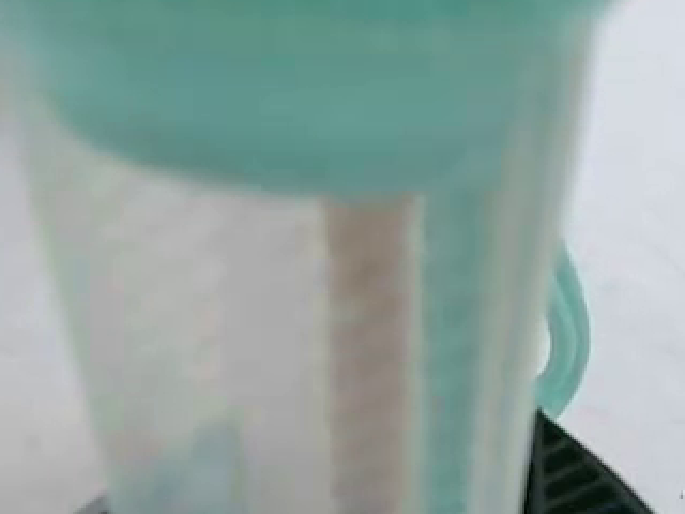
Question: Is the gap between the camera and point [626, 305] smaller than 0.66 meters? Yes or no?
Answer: Yes.

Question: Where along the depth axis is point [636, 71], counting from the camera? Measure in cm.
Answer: 43.1 centimeters.

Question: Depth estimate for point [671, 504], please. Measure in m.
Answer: 0.272 meters.

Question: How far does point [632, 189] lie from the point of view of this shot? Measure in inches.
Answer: 14.6 inches.

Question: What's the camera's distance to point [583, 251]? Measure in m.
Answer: 0.346 meters.

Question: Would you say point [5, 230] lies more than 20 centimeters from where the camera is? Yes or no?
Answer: Yes.

